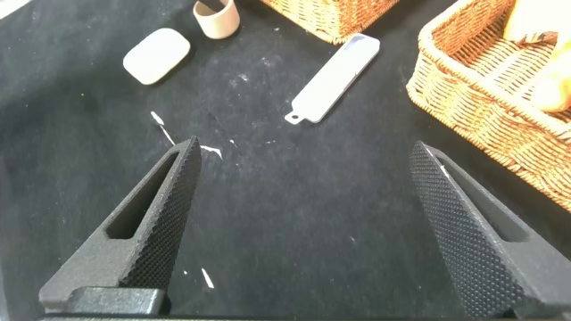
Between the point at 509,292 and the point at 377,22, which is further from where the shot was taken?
Between the point at 377,22 and the point at 509,292, the object deeper in the scene is the point at 377,22.

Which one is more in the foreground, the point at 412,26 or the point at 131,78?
In the depth comparison of the point at 412,26 and the point at 131,78, the closer one is the point at 412,26.

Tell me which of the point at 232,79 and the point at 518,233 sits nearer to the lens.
Between the point at 232,79 and the point at 518,233, the one closer to the camera is the point at 518,233.

